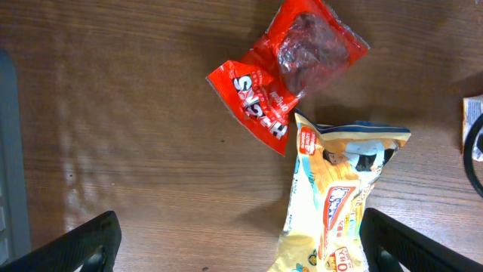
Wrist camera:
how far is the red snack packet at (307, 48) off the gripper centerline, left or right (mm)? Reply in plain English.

The lateral move that lines the hand up with the red snack packet at (307, 48) is 65 millimetres to the right.

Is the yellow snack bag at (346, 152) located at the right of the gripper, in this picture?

Yes

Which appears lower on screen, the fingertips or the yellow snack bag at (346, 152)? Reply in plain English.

The fingertips are lower in the image.

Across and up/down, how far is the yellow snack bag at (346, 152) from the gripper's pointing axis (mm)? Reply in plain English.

To center the yellow snack bag at (346, 152) on the tool axis, the gripper moves 105 millimetres to the right and 50 millimetres down.

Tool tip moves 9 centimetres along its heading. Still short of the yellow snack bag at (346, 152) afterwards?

Yes

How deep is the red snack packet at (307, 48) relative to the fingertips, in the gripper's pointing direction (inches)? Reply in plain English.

The fingertips would draw level with the red snack packet at (307, 48) after a forward move of 7.3 inches.

